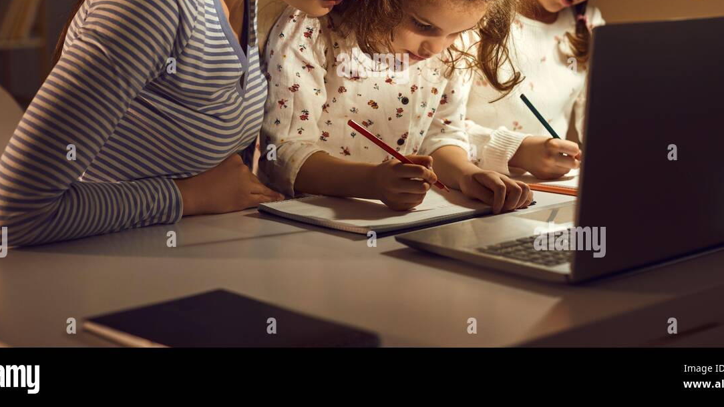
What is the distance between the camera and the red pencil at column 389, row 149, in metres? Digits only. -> 1.93
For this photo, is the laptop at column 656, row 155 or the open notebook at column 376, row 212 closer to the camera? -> laptop
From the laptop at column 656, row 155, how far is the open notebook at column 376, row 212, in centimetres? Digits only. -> 45
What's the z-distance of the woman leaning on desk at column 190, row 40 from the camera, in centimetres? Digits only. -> 188
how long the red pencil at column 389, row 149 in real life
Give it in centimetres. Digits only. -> 16
